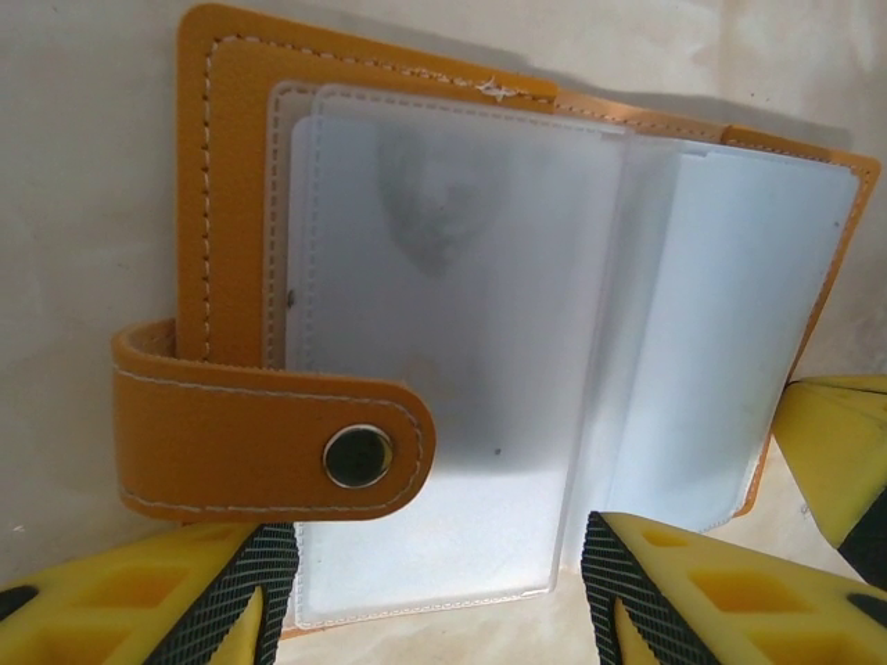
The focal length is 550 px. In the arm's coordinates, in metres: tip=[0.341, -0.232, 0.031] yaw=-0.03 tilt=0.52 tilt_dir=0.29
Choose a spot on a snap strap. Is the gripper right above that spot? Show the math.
Snap strap: pixel (277, 450)
Spot straight below the gripper: (414, 507)
Offset right in the image: about -0.027 m
Offset up in the image: about 0.026 m
Image right, in the arm's axes = (cos(yaw), sin(yaw)) = (cos(-0.03), sin(-0.03)) = (1.000, -0.030)
Image up, in the arm's axes = (-sin(yaw), cos(yaw)) = (0.030, 1.000)
Move = offset right * image right + offset up * image up = -0.027 * (1.000, -0.030) + 0.026 * (0.030, 1.000) = (-0.026, 0.027) m
Goal = tip + move = (0.341, -0.232) + (-0.026, 0.027) = (0.315, -0.205) m
Distance to move = sqrt((-0.026)^2 + 0.027^2) = 0.037 m
Lined up (within 0.02 m)? 0.037 >= 0.02, so no
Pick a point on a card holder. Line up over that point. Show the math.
Card holder: pixel (229, 222)
Spot straight below the gripper: (414, 507)
Offset right in the image: about -0.028 m
Offset up in the image: about 0.053 m
Image right, in the arm's axes = (cos(yaw), sin(yaw)) = (cos(-0.03), sin(-0.03)) = (1.000, -0.030)
Image up, in the arm's axes = (-sin(yaw), cos(yaw)) = (0.030, 1.000)
Move = offset right * image right + offset up * image up = -0.028 * (1.000, -0.030) + 0.053 * (0.030, 1.000) = (-0.026, 0.054) m
Goal = tip + move = (0.341, -0.232) + (-0.026, 0.054) = (0.315, -0.178) m
Distance to move = sqrt((-0.026)^2 + 0.054^2) = 0.060 m
Lined up to begin with (within 0.02 m)? 0.060 >= 0.02, so no
